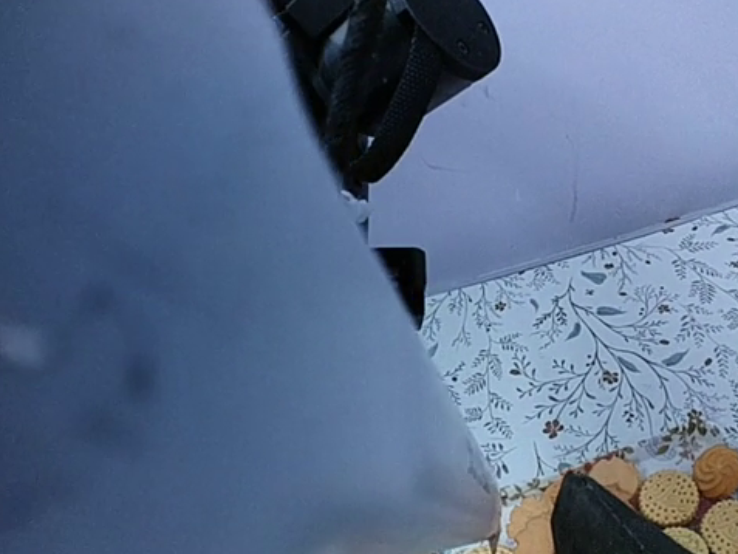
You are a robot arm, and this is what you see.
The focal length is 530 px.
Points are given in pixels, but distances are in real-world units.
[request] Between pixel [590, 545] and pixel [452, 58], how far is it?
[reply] As the crow flies, pixel [452, 58] to pixel [590, 545] is 6.0 inches.
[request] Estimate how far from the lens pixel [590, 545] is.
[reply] Looking through the camera, pixel [590, 545] is about 3.3 inches away.
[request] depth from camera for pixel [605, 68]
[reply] Pixel [605, 68] is at a depth of 21.3 inches.
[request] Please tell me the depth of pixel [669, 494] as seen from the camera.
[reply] Pixel [669, 494] appears at a camera distance of 12.8 inches.
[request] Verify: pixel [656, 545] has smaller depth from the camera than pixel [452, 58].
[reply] Yes
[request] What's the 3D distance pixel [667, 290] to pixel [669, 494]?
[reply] Measured in 3D, the distance from pixel [667, 290] to pixel [669, 494] is 9.9 inches.
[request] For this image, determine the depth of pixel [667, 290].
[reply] Pixel [667, 290] is at a depth of 19.9 inches.
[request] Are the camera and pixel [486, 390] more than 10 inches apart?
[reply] Yes
